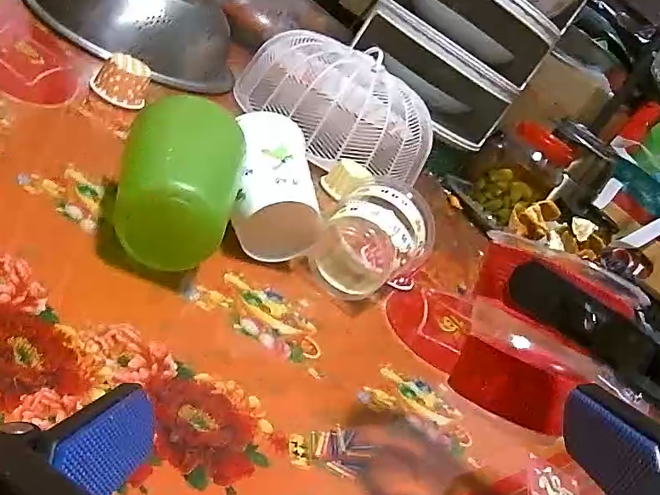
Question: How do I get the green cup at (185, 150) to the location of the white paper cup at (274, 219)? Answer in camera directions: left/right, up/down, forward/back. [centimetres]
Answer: right by 3.7, down by 3.1 and forward by 6.0

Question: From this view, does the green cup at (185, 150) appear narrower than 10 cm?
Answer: yes

